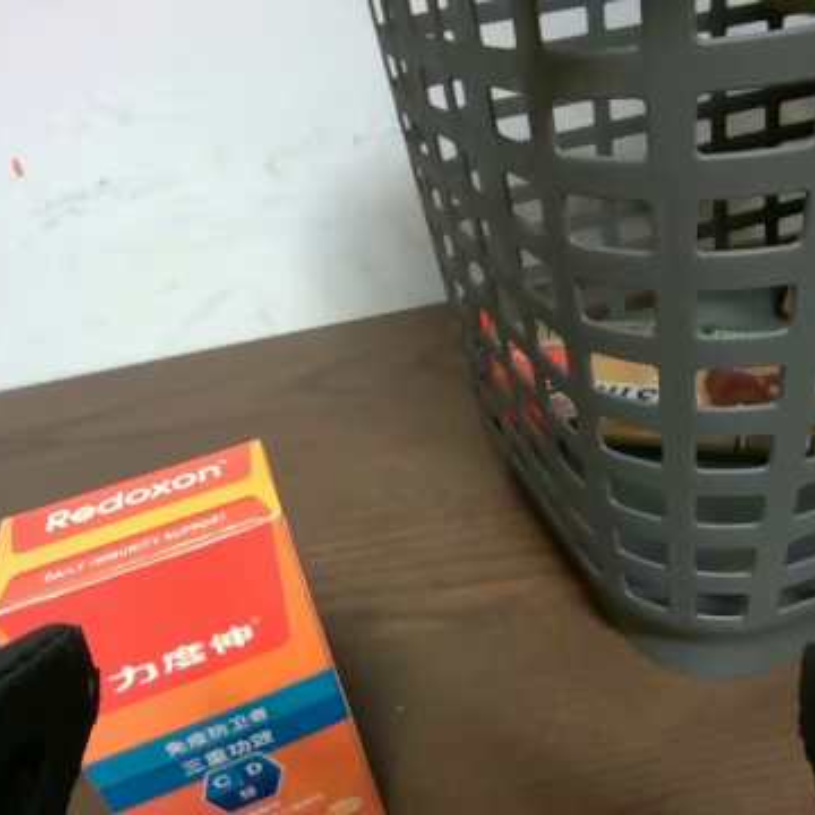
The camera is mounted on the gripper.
Q: Of the two sideways gaps around the basket at x=748, y=184, is the gap to the left border the larger one?
A: Yes
Q: If the photo were rotated a quarter turn clockwise, would the orange box at x=155, y=562 end up nearer the top or bottom?
A: Top
